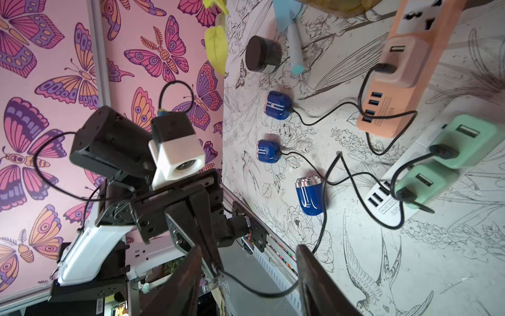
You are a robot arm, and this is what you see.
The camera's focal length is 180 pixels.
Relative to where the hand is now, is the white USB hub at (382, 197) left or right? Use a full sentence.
In this image, the white USB hub at (382, 197) sits on the gripper's right.

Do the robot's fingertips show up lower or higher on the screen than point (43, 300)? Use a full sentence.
In the shot, the robot's fingertips appear higher than point (43, 300).

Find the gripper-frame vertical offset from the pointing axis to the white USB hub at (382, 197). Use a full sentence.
The up/down move of the end effector in its own frame that lines it up with the white USB hub at (382, 197) is 2.5 inches down.

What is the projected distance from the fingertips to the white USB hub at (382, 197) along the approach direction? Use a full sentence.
Along where the gripper points, the separation between its tips and the white USB hub at (382, 197) is 5.0 inches.

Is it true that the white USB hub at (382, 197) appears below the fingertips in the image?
No.

